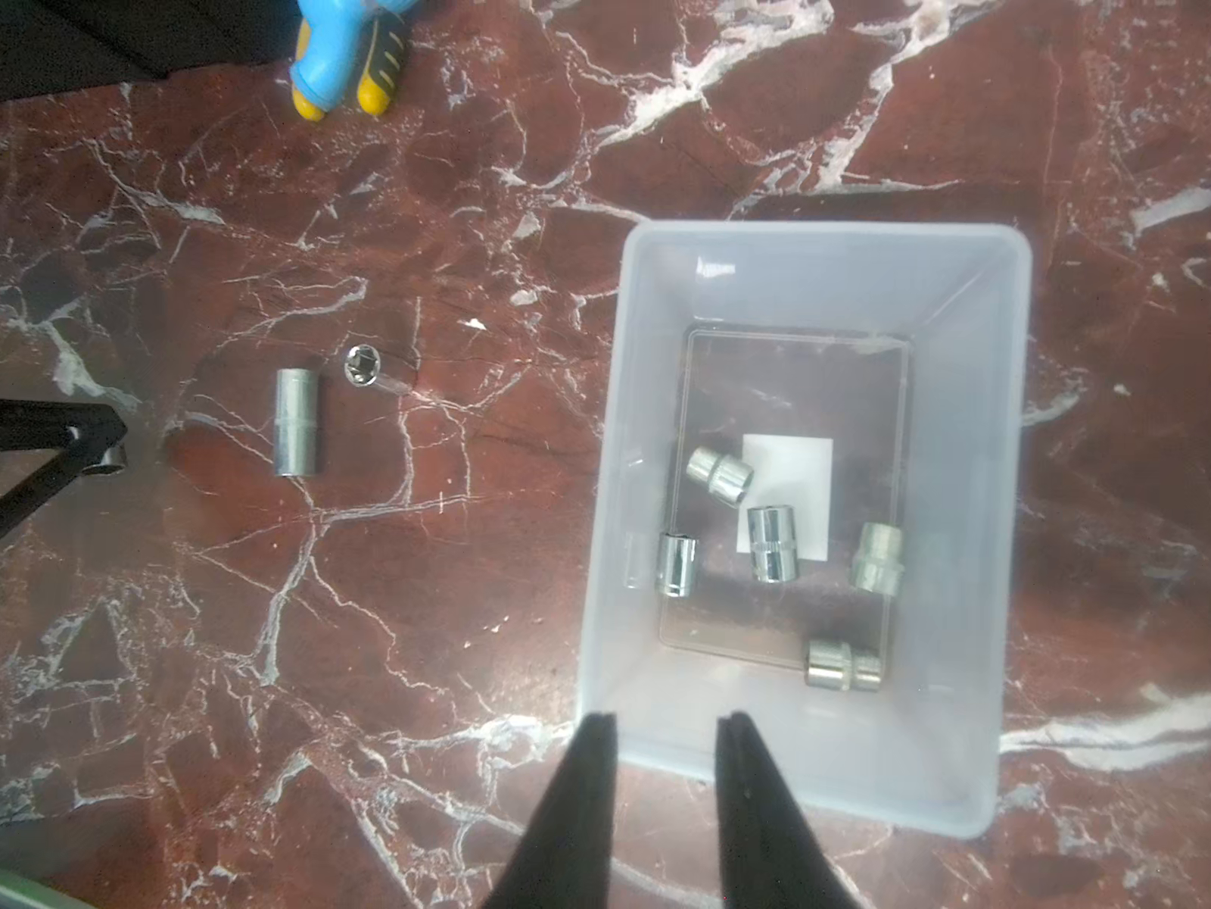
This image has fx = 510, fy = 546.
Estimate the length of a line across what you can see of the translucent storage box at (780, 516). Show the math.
Physical span ≈ 10.9 cm
Edges: (597, 505), (1011, 532)
Span in pixels = √((1011 − 597)² + (532 − 505)²) = 415 px
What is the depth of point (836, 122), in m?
0.216
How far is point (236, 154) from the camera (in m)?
0.277
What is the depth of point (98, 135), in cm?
29.7
